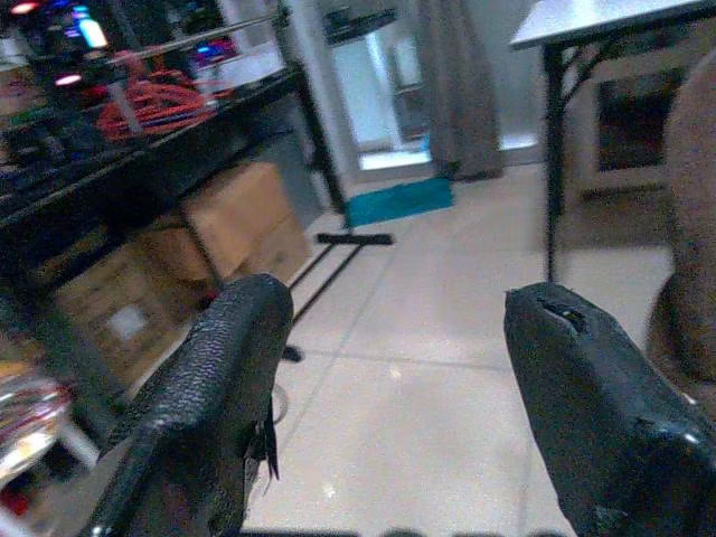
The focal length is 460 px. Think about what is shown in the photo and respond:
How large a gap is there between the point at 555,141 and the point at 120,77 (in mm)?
952

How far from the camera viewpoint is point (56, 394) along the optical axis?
3.283 ft

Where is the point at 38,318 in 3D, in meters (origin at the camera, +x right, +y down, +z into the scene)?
(-0.689, 0.109, 0.965)

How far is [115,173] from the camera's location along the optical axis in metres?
1.079

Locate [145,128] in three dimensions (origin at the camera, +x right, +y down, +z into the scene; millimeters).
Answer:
(-525, -338, 1105)

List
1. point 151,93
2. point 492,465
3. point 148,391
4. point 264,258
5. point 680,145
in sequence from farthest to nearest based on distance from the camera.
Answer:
1. point 264,258
2. point 151,93
3. point 492,465
4. point 680,145
5. point 148,391

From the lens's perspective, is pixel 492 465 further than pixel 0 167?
No

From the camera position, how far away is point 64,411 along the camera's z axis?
100.1 centimetres

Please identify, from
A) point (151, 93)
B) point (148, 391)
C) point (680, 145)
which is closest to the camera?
point (148, 391)

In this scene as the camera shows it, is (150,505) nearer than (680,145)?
Yes

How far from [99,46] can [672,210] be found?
1373 millimetres

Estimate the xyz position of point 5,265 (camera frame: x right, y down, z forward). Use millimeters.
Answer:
(-717, -3, 911)

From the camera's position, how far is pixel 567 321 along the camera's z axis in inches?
3.04

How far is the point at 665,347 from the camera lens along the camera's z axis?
62.8 cm

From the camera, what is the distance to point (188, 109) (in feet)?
3.549

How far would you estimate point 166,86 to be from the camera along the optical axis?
3.497ft

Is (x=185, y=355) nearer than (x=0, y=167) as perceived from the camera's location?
Yes

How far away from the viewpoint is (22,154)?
3.925 ft

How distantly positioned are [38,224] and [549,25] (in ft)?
3.696

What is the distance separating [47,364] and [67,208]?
0.344 metres

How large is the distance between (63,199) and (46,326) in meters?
0.276

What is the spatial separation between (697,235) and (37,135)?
4.655ft

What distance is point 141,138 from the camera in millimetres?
1068
